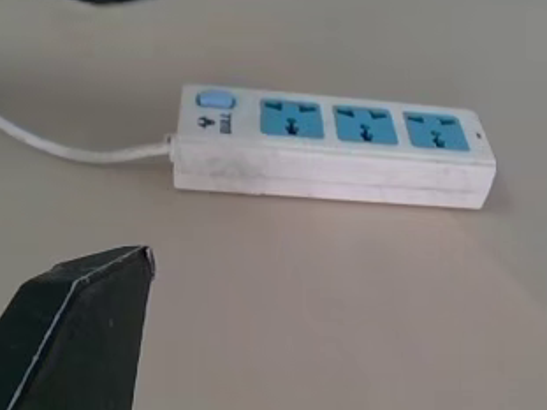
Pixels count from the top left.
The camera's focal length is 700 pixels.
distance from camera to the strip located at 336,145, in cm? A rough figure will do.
Maybe 37 centimetres.
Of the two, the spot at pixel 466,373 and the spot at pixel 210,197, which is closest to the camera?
That would be the spot at pixel 466,373.
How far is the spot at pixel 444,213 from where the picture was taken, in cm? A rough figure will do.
Roughly 39 centimetres.
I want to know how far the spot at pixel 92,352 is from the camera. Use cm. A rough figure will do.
Depth: 8 centimetres.
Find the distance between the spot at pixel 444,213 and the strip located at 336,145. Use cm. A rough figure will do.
Straight line: 8 centimetres.
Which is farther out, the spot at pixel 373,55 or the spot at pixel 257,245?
The spot at pixel 373,55, it's more distant.
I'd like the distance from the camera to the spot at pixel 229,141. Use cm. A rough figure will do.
It's about 36 centimetres away.
